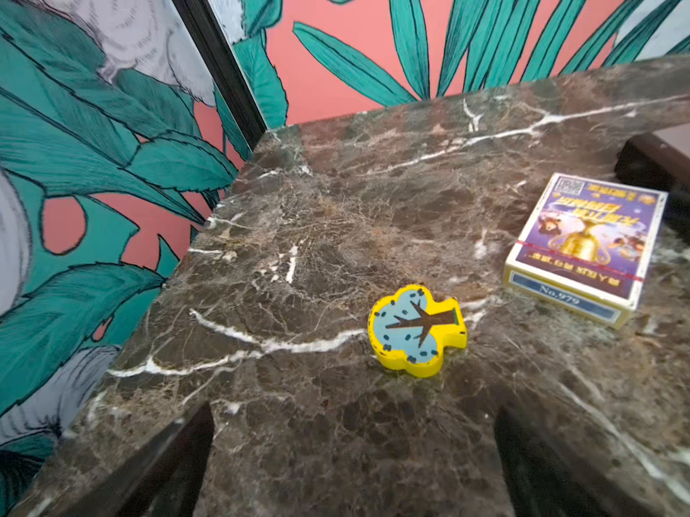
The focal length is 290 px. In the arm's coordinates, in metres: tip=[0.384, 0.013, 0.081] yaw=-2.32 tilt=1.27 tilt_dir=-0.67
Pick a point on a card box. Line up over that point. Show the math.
Card box: pixel (583, 250)
Where the gripper would land: (384, 462)
Error right in the image: about 0.126 m
Error up in the image: about 0.083 m
Image right, in the arm's axes = (cos(yaw), sin(yaw)) = (cos(-2.32), sin(-2.32)) = (-0.681, -0.732)
Image up, in the arm's axes = (-sin(yaw), cos(yaw)) = (0.732, -0.681)
Move = error right * image right + error up * image up = 0.126 * (-0.681, -0.732) + 0.083 * (0.732, -0.681) = (-0.025, -0.149) m
New position = tip + move = (0.384, 0.013) + (-0.025, -0.149) = (0.359, -0.136) m
Length of the move = sqrt((-0.025)^2 + (-0.149)^2) = 0.151 m
Lined up already (within 0.02 m)? 0.151 >= 0.02, so no
